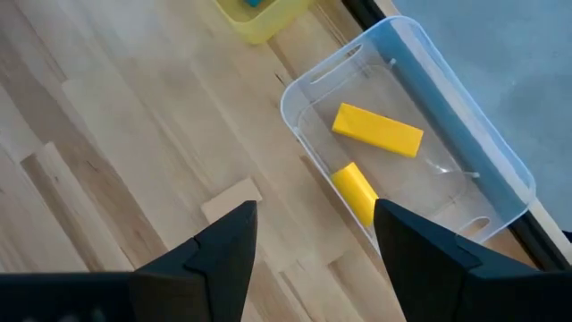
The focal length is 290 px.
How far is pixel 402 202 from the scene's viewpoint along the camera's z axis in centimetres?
31.7

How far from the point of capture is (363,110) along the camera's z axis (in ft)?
0.99

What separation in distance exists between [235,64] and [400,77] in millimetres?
185

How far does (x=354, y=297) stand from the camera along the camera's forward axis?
31.4 centimetres

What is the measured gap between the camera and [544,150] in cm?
110.4

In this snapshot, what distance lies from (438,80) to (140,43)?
33.3 centimetres

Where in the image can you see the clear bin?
(465, 134)

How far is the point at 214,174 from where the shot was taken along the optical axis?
1.063ft

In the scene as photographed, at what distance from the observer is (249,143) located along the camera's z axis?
0.33 meters

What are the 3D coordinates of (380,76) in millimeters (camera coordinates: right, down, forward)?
(100, -95, 323)

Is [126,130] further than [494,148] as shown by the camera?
Yes

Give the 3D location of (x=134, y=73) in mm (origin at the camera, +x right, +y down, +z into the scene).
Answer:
(-180, -101, 332)

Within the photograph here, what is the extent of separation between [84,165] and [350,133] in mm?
303

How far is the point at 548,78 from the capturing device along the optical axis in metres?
1.11

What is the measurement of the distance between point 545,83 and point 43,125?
1522 mm

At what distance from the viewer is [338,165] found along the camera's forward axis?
0.32 metres

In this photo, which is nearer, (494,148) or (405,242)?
(405,242)

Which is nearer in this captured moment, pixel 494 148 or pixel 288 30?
pixel 494 148
